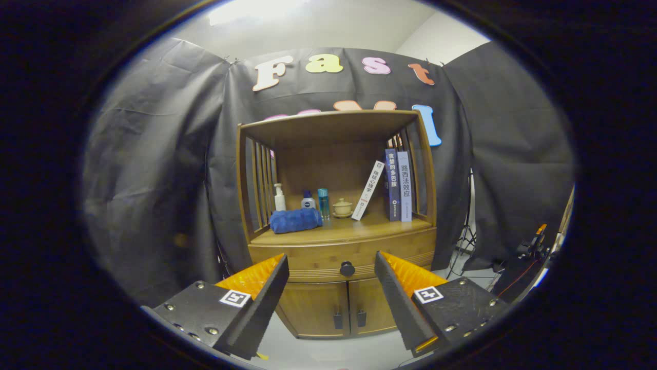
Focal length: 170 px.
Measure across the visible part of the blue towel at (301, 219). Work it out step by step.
Physical size ≈ 16.9 cm
Endpoints: (269, 223), (320, 218)
Apparent size = √((320 - 269)² + (223 - 218)²) = 51 px
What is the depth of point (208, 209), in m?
0.662
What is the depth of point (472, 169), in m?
0.861
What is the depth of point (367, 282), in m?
0.407
